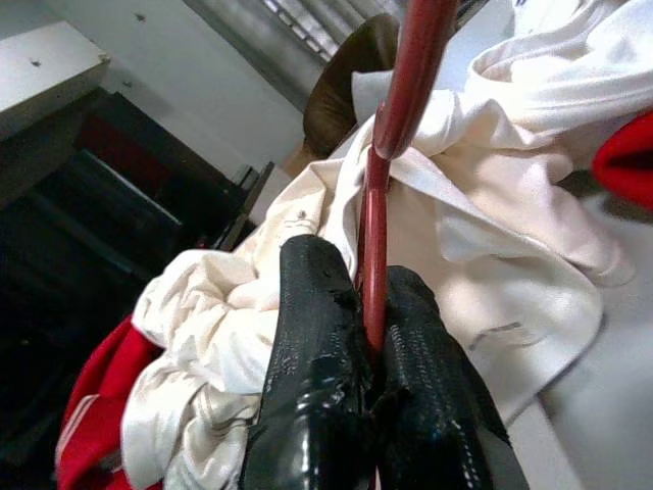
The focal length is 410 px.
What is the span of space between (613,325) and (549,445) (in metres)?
0.056

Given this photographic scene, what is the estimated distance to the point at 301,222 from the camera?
402 millimetres

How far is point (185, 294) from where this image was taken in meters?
0.364

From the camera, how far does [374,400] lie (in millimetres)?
60

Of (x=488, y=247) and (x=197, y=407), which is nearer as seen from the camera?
(x=488, y=247)

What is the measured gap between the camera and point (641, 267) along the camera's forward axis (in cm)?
17.3

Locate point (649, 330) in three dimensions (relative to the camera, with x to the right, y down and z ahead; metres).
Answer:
(0.125, 0.033, 0.158)

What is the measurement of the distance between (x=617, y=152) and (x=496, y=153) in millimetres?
49

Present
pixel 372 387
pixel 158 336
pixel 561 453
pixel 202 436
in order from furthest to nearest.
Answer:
pixel 158 336
pixel 202 436
pixel 561 453
pixel 372 387

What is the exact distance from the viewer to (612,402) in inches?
6.05

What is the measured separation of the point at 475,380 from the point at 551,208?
0.140 meters

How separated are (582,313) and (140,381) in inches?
14.06

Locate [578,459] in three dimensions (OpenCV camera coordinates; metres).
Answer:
(0.092, 0.079, 0.150)

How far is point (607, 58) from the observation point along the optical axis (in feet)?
0.518

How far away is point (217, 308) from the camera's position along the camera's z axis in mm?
333

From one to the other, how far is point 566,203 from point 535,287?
0.129 feet

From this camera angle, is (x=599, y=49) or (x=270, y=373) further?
(x=599, y=49)

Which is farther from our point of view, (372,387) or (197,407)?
(197,407)

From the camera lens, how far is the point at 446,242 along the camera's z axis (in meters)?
0.175

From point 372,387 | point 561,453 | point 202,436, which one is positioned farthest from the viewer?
point 202,436

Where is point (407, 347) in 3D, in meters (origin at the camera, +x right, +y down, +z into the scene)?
(0.013, 0.016, 0.064)

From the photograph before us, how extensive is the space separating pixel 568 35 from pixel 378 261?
0.661ft

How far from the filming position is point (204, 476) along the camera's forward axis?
295mm
